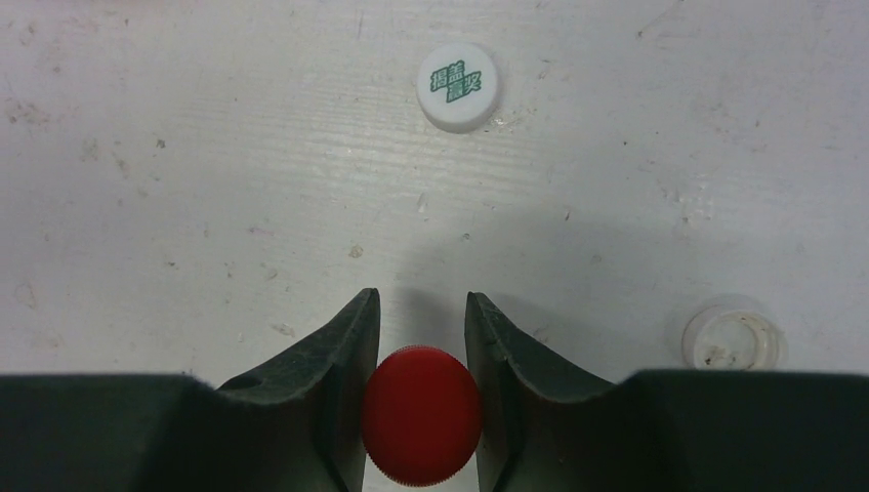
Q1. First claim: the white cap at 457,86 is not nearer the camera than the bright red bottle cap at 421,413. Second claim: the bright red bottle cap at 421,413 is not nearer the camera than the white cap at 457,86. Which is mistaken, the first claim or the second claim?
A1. The second claim.

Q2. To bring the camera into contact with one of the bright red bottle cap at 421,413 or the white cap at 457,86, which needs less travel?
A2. The bright red bottle cap.

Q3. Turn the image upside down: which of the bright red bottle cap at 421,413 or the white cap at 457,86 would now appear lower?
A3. The white cap.

